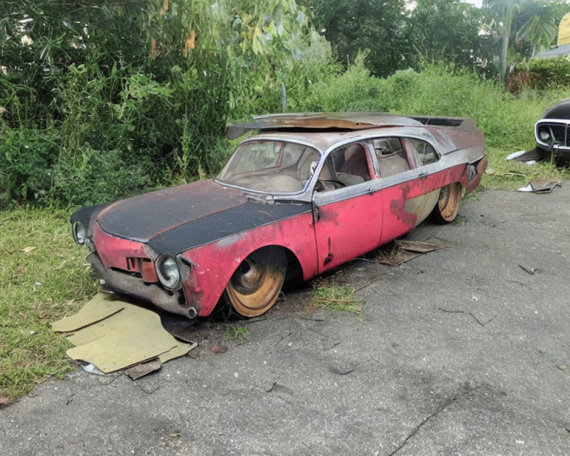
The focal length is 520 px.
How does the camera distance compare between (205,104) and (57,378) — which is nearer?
(57,378)

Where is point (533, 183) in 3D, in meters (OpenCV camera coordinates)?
(3.98, -0.71, 8.32)

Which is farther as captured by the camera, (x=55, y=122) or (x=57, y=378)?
(x=55, y=122)

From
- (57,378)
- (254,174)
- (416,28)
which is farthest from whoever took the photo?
(416,28)

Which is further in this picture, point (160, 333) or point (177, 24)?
point (177, 24)

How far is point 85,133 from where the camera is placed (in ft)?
22.9

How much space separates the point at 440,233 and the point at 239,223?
3.23 metres

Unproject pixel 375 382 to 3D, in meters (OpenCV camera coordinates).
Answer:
(0.59, 1.01, 3.39)

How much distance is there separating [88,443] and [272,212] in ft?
6.97

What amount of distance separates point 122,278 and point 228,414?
1475 mm

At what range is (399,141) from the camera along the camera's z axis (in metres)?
5.41

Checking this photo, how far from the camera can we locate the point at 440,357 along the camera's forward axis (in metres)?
3.66

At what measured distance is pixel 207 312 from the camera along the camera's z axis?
3.75 meters

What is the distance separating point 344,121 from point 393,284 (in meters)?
1.67

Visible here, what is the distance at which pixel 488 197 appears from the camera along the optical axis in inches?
312

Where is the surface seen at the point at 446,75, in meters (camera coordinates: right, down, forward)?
(4.08, -3.87, 13.20)

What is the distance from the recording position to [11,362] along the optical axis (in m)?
3.56

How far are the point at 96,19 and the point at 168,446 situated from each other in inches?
238

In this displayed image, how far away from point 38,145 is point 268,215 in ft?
13.9

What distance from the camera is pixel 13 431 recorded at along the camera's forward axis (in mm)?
2949

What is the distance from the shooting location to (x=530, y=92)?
48.6ft

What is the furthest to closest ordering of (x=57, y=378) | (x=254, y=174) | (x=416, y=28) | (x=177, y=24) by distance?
(x=416, y=28)
(x=177, y=24)
(x=254, y=174)
(x=57, y=378)

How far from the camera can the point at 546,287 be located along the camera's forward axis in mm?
4789
